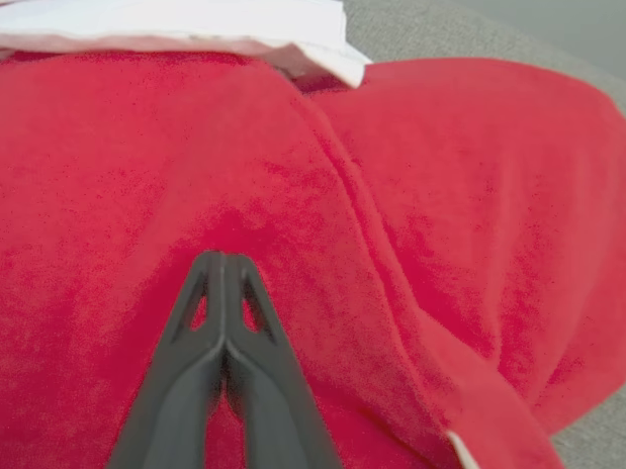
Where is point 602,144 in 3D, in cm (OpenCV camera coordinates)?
(7.2, -2.3, 14.1)

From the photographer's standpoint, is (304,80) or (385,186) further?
(304,80)

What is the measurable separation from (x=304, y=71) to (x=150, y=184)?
5.4 cm

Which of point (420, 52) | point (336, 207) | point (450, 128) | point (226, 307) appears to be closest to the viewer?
point (226, 307)

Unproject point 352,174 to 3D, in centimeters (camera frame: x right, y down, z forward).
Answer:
(0.8, -1.3, 11.1)

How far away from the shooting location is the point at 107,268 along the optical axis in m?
0.106

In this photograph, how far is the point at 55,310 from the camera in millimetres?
102

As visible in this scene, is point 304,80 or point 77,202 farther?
point 304,80

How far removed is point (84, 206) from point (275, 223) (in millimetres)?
47

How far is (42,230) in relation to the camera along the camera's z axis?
10.6 centimetres

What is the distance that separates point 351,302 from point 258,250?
0.022 meters

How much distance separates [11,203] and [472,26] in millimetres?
204

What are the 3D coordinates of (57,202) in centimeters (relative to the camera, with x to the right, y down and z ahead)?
(-6.1, -0.8, 11.0)

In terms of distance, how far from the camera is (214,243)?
0.104 metres

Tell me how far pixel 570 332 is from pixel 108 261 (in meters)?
0.108

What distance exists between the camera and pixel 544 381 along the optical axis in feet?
0.411

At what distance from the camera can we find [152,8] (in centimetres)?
13.7

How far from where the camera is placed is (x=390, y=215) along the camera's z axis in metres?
0.117

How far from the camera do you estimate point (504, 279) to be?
0.121 metres

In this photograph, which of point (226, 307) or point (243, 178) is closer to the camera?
point (226, 307)

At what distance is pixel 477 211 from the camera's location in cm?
12.2

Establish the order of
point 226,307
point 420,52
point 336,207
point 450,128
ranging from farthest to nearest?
point 420,52 > point 450,128 > point 336,207 > point 226,307

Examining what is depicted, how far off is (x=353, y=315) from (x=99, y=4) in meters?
0.115
